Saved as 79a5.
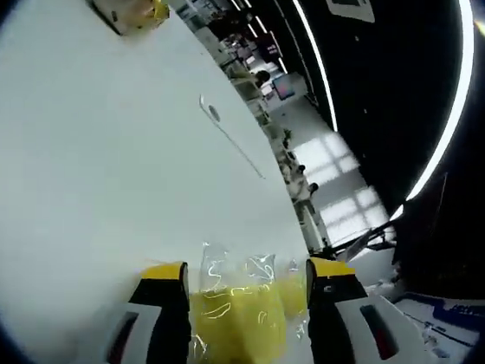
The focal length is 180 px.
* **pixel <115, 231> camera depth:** 9.1 centimetres
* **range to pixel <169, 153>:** 17.9 centimetres
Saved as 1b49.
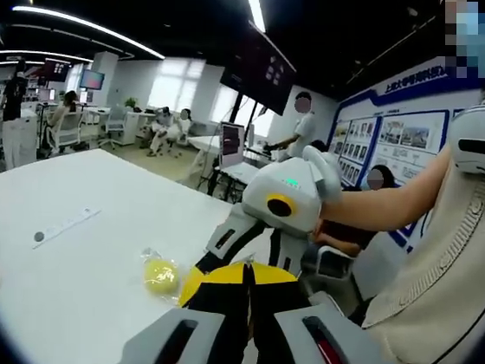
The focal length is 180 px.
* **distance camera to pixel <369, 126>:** 215.8 centimetres
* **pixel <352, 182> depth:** 239.4 centimetres
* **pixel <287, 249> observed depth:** 17.4 centimetres
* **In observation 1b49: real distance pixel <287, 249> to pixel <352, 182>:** 273.9 centimetres
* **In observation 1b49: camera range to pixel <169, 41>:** 344.2 centimetres
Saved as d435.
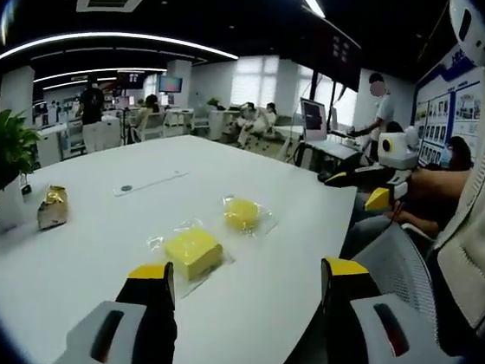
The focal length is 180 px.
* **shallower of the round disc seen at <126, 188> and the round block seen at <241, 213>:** the round block
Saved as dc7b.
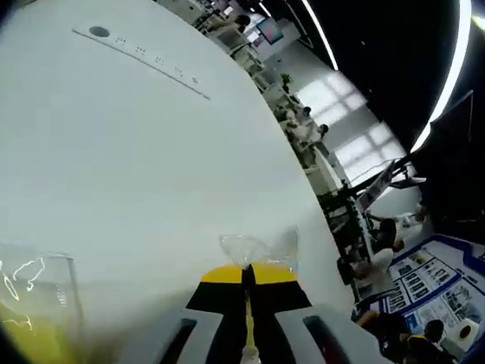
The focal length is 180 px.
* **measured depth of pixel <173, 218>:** 14.5 centimetres
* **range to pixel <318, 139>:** 365.8 centimetres
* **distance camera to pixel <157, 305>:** 9.4 centimetres
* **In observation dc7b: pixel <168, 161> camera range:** 17.1 centimetres
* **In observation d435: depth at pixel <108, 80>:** 396.9 centimetres
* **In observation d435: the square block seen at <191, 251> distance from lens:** 28.6 centimetres
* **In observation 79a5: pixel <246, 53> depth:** 274.0 centimetres
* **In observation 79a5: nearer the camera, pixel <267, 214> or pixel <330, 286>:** pixel <330, 286>
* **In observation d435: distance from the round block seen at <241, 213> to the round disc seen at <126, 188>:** 39.2 centimetres
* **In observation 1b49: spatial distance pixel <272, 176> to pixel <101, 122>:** 454.6 centimetres
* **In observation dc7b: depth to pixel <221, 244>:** 17.3 centimetres
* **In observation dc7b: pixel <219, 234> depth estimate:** 17.8 centimetres
